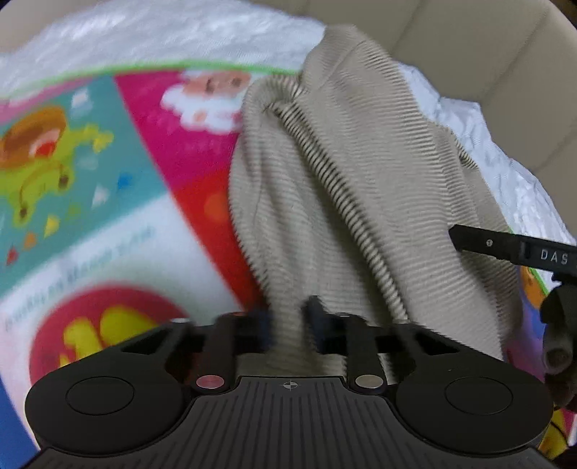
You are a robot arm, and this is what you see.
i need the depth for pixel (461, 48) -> approximately 299 mm
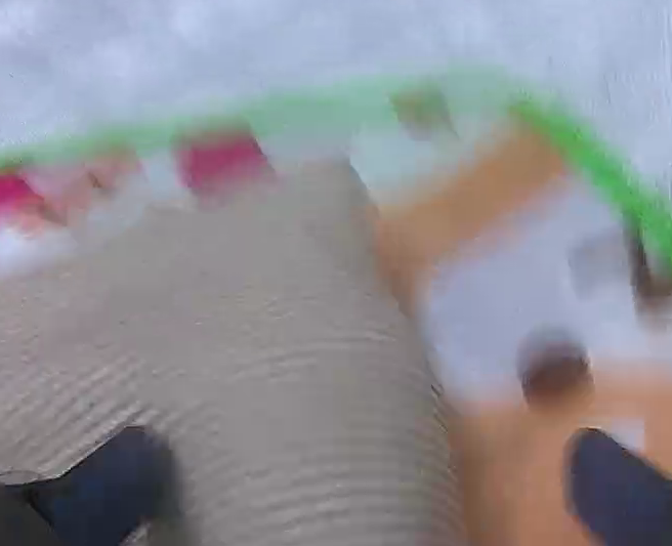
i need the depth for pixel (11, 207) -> approximately 382 mm
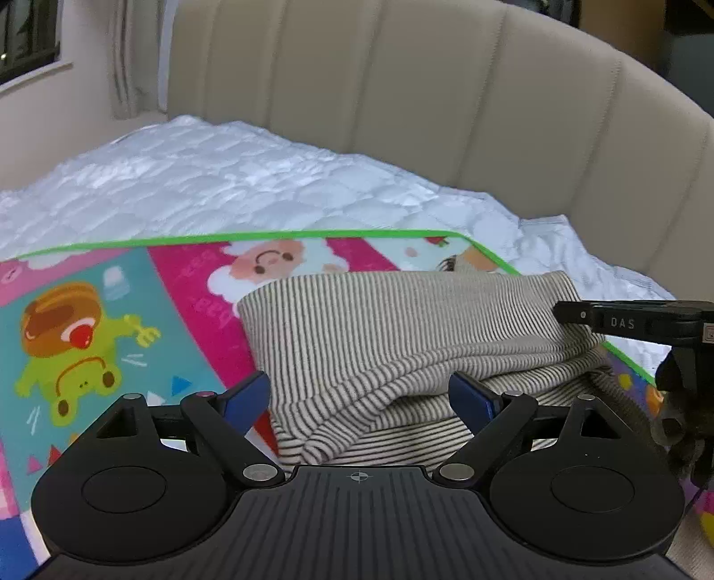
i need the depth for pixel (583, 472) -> approximately 52 mm
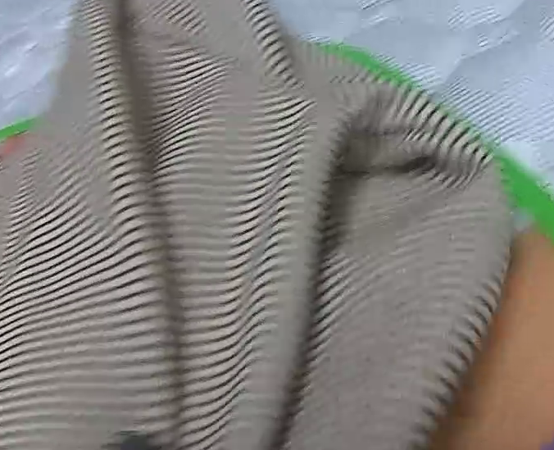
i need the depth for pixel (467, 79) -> approximately 242 mm
